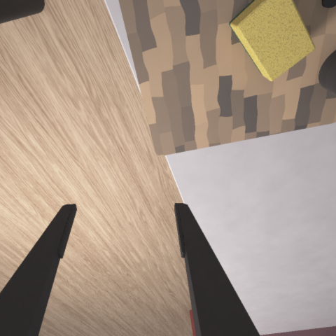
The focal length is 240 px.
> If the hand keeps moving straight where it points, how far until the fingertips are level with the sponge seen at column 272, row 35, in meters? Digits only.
0.240
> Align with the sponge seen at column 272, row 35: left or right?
right
